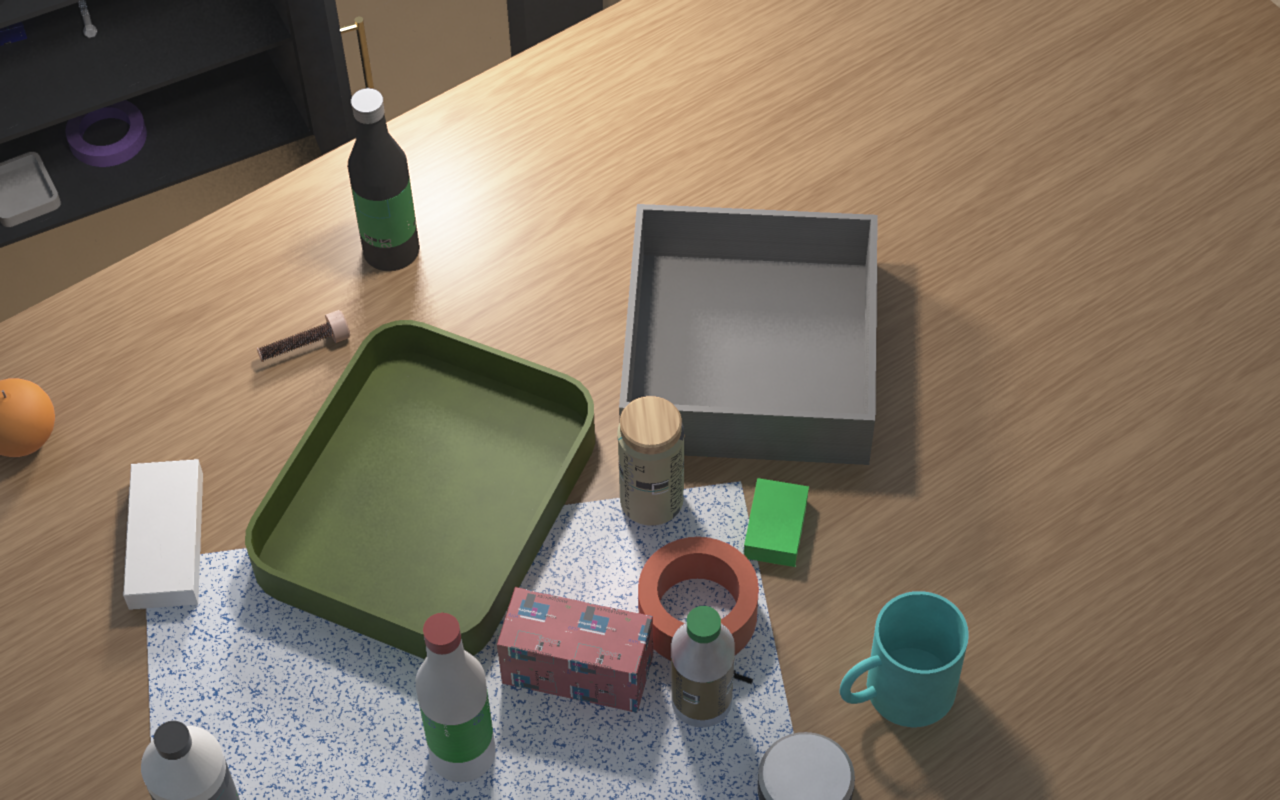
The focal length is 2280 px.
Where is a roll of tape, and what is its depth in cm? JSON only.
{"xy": [698, 565], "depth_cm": 213.7}
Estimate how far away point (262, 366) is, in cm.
230.4
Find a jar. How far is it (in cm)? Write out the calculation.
Position in the image: (651, 460)
Edge pixels: (618, 461), (683, 461)
Apparent size = 683 - 618 = 65 px
Real size: about 6.0 cm
Depth = focal length * real size / apparent size = 2280 * 6.0 / 65 = 210.5 cm
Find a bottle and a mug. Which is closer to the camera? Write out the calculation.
Bottle: at (186, 765), depth: about 190.3 cm
Mug: at (916, 645), depth: about 210.5 cm
Compare the depths: 190.3 < 210.5
Closer to the camera: bottle
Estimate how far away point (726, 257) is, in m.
2.369
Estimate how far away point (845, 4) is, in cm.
257.8
